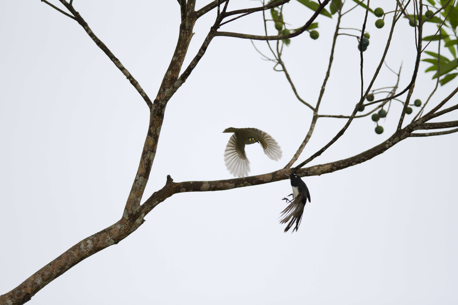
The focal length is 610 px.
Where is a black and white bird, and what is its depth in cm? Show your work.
Location: (296, 203)
Edges: (286, 231), (300, 177)
Size in pixels = √((300 − 286)² + (231 − 177)²) = 56 px
Real size ≈ 12.0 cm
Depth = focal length × real size ÷ size in pixels = 610 × 12.0 ÷ 56 = 130.7 cm
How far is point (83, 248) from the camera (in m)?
1.280
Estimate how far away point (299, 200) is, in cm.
129.3
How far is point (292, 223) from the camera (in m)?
1.279
